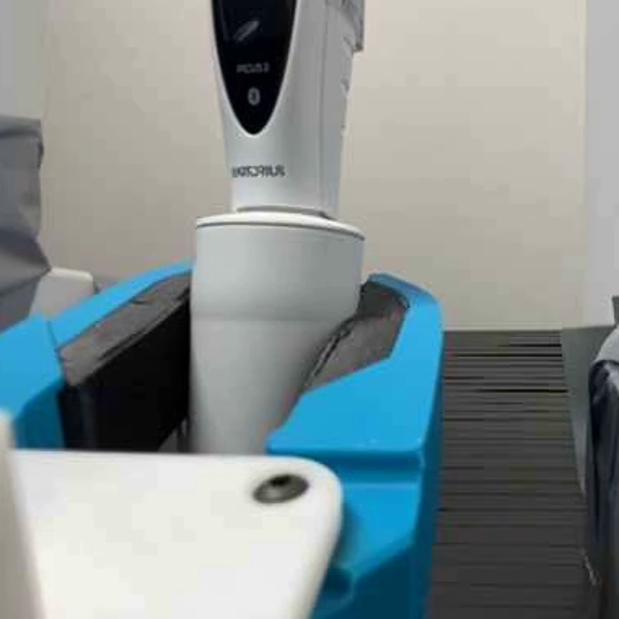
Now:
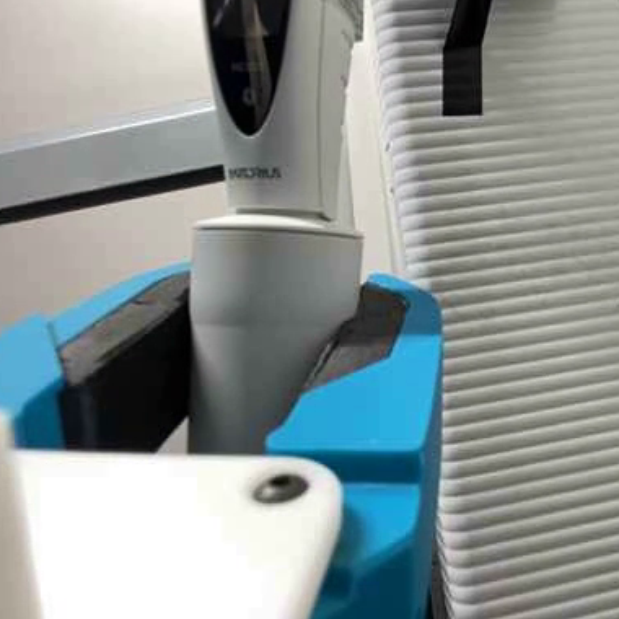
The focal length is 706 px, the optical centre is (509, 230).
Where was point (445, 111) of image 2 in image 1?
out of view
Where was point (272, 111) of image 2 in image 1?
moved
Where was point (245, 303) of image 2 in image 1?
moved
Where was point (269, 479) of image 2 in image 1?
on the gripper
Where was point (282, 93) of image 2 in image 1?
moved
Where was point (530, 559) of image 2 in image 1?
out of view
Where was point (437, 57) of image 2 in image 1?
out of view
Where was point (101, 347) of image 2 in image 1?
on the gripper
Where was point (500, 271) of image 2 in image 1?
out of view
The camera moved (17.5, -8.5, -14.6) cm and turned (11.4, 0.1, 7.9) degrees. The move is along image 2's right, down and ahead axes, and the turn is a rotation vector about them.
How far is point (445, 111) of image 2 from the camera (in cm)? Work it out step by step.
Same point in image 1: out of view, so can't triangulate
Depth by eye ≈ 33.9 cm
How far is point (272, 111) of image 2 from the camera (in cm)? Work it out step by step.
Same point in image 1: it moved, so can't triangulate
Depth by eye ≈ 10.9 cm
